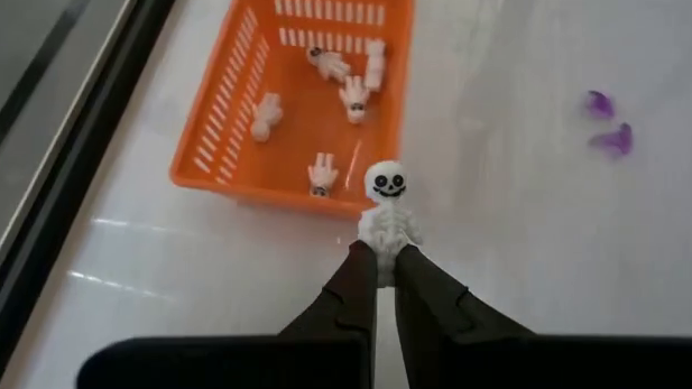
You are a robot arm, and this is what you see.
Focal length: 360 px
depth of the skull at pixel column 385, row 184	10 cm
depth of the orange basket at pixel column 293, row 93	26 cm
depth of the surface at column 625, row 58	27 cm
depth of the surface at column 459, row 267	22 cm
